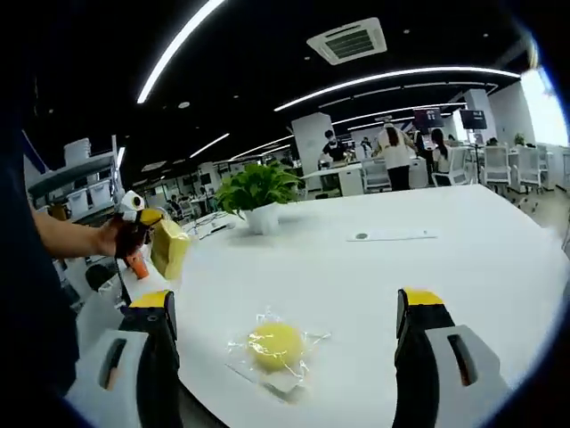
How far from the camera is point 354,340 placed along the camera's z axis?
227mm

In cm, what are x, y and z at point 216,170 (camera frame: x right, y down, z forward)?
(-213.3, -122.7, 542.1)

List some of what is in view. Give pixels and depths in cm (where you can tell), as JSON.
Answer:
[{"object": "round yellow silicone block", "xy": [274, 344], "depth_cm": 22.0}, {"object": "white table", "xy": [445, 268]}, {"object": "potted green plant", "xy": [257, 189], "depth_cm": 74.0}, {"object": "thin white strip", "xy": [392, 235], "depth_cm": 50.7}]

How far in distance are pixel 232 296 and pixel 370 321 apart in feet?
1.07

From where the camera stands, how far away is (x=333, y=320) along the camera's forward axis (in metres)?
0.28

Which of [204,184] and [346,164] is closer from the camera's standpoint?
[346,164]

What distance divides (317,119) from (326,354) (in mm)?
5818

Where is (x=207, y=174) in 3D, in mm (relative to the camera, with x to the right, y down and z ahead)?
(-2407, -1117, 5359)

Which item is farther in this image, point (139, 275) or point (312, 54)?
point (312, 54)

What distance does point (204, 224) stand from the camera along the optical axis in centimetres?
141.7

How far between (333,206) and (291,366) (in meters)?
0.87

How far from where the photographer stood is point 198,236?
3.569ft

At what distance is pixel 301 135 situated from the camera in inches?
212.98

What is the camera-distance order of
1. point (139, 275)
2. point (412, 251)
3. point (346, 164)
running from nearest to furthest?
1. point (412, 251)
2. point (139, 275)
3. point (346, 164)

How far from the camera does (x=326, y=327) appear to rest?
271 millimetres

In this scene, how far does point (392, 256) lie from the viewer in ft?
1.34

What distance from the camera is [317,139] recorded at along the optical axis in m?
5.27

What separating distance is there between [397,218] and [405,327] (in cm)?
65.7
